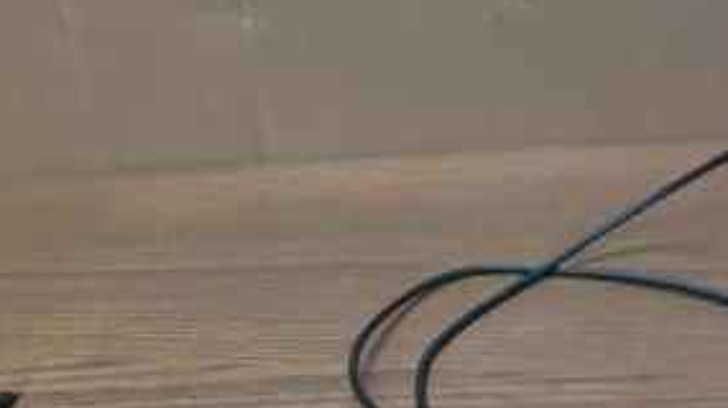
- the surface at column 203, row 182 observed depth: 63.5 cm
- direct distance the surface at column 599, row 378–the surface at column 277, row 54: 33.5 cm
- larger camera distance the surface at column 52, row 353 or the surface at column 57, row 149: the surface at column 57, row 149
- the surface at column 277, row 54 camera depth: 62.0 cm
